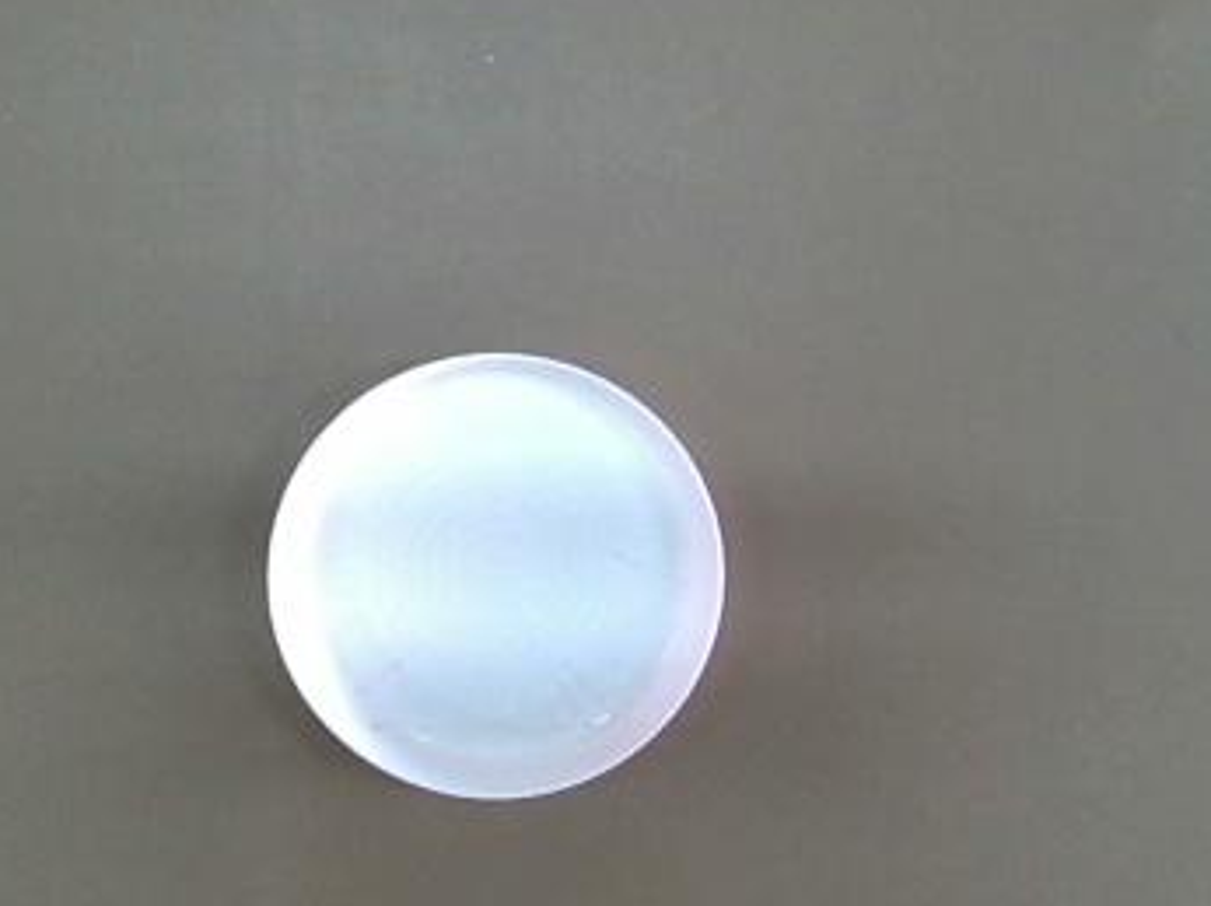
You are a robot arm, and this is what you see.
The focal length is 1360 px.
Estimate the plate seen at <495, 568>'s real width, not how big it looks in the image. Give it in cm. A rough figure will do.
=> about 18 cm
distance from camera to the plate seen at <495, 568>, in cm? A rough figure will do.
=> about 56 cm
